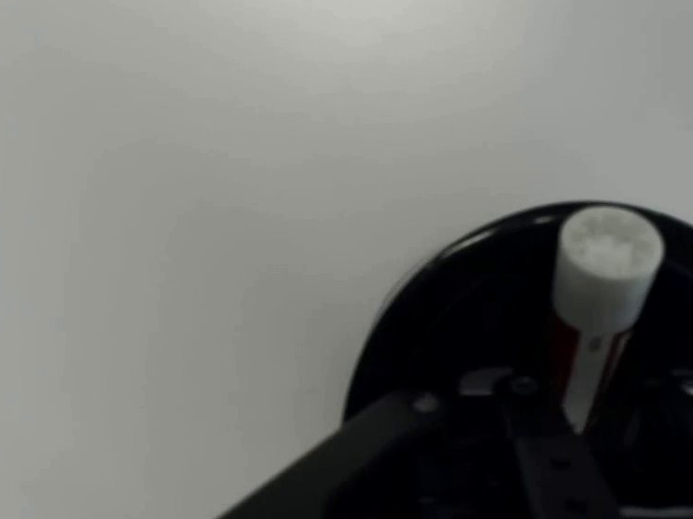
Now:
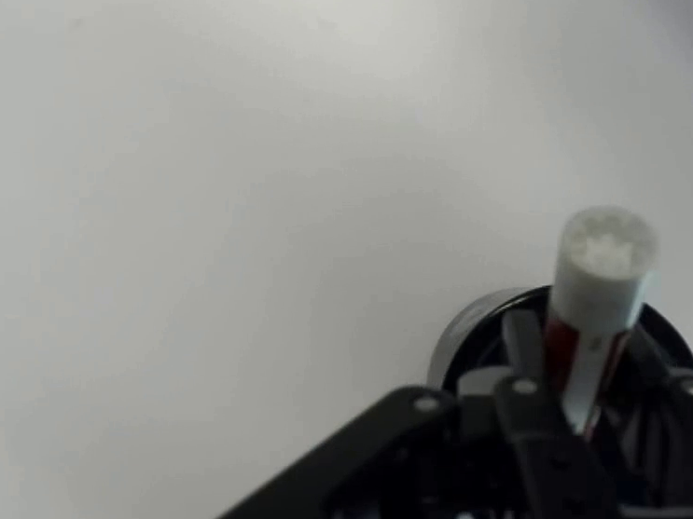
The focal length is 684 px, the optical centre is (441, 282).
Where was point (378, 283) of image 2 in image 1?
[279, 222]
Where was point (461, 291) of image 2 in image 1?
[406, 235]
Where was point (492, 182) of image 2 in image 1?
[454, 70]
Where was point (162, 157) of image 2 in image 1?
out of view
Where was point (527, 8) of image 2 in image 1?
out of view
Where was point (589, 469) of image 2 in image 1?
on the gripper
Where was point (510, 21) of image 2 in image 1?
out of view
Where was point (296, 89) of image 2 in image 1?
out of view
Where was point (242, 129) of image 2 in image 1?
out of view
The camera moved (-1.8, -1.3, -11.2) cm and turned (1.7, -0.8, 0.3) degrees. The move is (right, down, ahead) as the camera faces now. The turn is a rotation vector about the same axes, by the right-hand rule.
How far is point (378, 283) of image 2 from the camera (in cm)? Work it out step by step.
In image 1: (279, 222)
Lens distortion: small
Corrected for the turn = (279, 222) rotated by (-1.7, 0.8, -0.3) degrees = (289, 243)
Disparity in x = 289 - 378 = -89 px
Pixels from centre = 289 - 441 = -152 px
Depth = (focal length * move right - pixels from centre * move ahead) / disparity = (684 * (-1.8) - (-152) * (-11.2)) / (-89) = (-1231.2 - 1702.4) / (-89) = -2933.6 / (-89) = 33.0 cm
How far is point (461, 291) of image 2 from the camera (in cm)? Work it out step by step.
In image 1: (406, 235)
Lens distortion: small
Corrected for the turn = (406, 235) rotated by (-1.7, 0.8, -0.3) degrees = (415, 256)
Disparity in x = 415 - 461 = -46 px
Pixels from centre = 415 - 441 = -26 px
Depth = (focal length * move right - pixels from centre * move ahead) / disparity = (684 * (-1.8) - (-26) * (-11.2)) / (-46) = (-1231.2 - 291.2) / (-46) = -1522.4 / (-46) = 33.1 cm
